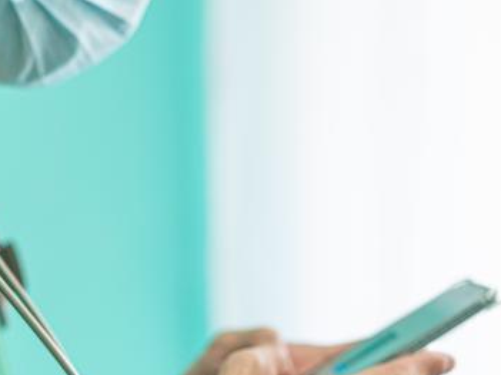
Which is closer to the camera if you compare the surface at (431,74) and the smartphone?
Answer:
The smartphone
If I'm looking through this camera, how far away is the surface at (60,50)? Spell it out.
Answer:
One hundred eighteen centimetres
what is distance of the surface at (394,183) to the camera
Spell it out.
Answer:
One hundred fifty-six centimetres
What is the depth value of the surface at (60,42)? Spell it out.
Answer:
One hundred seventeen centimetres
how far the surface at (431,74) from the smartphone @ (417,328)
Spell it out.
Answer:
Forty-seven centimetres
